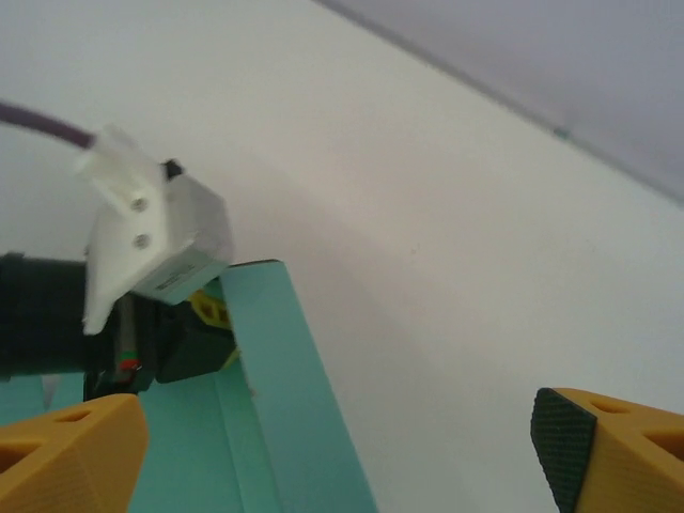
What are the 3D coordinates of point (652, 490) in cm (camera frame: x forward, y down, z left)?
(6.2, 3.5, -4.6)

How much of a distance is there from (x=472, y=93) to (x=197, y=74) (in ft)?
1.023

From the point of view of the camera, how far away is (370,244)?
0.362 m

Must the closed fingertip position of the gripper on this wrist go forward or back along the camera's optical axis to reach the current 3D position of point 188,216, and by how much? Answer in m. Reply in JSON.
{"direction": "forward", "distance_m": 0.068}

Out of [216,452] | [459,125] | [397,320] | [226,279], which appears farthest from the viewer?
[459,125]

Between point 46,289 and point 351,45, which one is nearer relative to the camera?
point 46,289

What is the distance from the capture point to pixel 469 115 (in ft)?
1.525

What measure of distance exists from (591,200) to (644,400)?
197 mm

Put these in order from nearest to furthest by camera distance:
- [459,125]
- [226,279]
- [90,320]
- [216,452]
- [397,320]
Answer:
1. [90,320]
2. [226,279]
3. [216,452]
4. [397,320]
5. [459,125]

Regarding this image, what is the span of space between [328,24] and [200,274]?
46.7 centimetres

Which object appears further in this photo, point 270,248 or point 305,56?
point 305,56

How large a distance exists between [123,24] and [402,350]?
0.480m

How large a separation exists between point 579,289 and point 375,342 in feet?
0.630

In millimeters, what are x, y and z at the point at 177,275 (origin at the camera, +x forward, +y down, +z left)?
(165, 8, 66)

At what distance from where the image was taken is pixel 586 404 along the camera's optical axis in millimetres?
81

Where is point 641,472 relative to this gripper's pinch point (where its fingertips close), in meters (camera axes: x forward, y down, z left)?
(-0.030, -0.002, -0.045)

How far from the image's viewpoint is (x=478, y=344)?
0.327 meters

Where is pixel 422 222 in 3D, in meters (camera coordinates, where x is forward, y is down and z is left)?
(0.380, -0.030, -0.071)

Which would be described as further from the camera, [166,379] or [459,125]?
[459,125]

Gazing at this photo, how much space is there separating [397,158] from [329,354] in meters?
0.212

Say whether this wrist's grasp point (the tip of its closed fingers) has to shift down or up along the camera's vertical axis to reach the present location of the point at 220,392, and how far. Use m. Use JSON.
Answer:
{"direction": "down", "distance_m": 0.057}

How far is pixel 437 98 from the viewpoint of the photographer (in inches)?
18.64

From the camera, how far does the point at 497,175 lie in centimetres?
42.2

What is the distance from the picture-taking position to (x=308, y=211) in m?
0.373

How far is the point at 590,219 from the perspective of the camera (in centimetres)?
40.6

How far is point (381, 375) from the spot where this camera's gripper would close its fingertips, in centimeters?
22.0

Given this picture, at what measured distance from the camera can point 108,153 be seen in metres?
0.160
